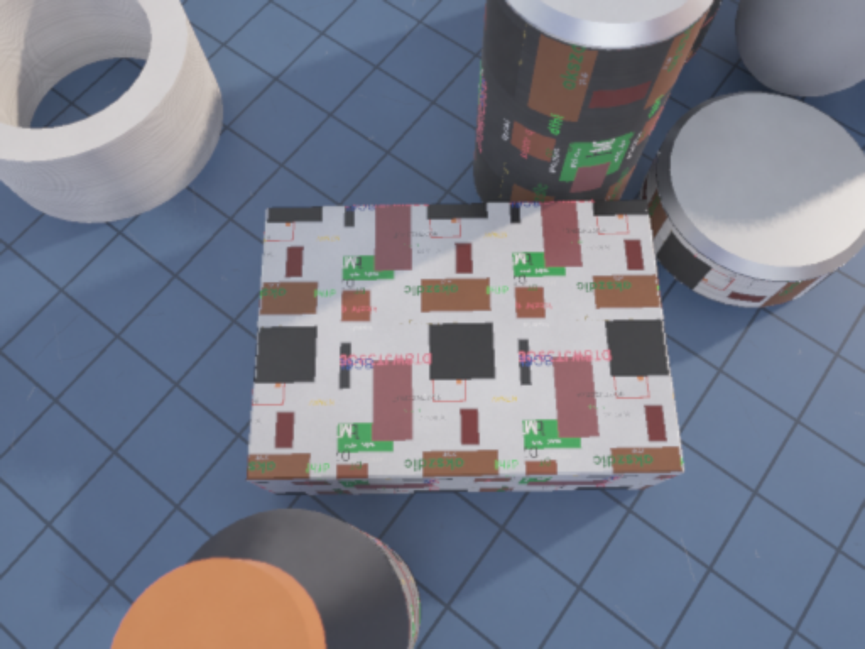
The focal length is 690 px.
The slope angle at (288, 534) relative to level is 66 deg.
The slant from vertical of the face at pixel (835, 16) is 41 deg.
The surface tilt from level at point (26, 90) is 90 deg.
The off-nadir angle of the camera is 20 deg.
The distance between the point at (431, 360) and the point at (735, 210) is 5 inches.
